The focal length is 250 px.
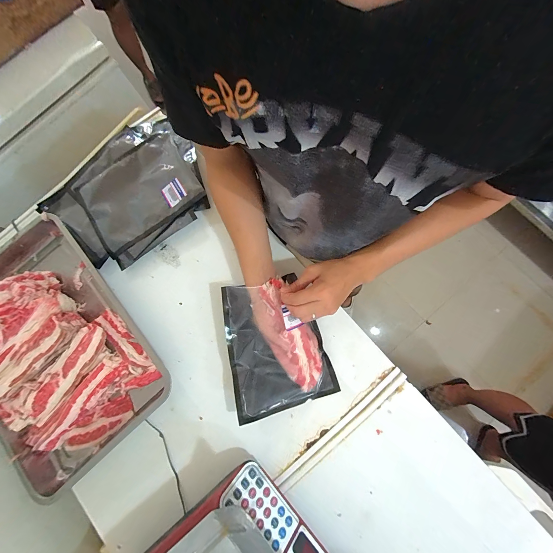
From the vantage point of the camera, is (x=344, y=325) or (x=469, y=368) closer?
(x=344, y=325)

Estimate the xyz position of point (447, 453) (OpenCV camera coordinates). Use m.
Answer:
(0.312, 0.323, 0.459)

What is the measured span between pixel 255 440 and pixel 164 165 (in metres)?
0.595

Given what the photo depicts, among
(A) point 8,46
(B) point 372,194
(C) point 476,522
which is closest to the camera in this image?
(B) point 372,194

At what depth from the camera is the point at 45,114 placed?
2.186 feet

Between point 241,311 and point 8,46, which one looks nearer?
point 241,311

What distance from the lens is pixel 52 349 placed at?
48.4 cm

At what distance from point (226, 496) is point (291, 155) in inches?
20.01

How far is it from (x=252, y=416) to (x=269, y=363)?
9.4 centimetres

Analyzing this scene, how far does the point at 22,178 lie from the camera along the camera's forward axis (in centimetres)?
74.0

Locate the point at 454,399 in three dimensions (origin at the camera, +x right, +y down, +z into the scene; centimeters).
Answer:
(91.0, 63.0, 128.2)

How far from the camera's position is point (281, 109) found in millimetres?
229

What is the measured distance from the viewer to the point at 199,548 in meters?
0.367

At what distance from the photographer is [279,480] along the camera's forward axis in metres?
0.467

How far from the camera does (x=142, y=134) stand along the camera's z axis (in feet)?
1.887

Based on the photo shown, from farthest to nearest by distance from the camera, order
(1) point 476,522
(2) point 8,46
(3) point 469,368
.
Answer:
(3) point 469,368
(2) point 8,46
(1) point 476,522

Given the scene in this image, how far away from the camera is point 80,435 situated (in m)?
0.502

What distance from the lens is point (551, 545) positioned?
42.3cm

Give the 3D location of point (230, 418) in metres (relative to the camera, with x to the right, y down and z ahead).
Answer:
(-0.090, 0.276, 0.489)

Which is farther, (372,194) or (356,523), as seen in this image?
(356,523)

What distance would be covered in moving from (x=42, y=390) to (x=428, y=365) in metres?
1.674

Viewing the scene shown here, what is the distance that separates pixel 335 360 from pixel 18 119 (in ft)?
3.170

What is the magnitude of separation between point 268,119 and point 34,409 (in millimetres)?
660
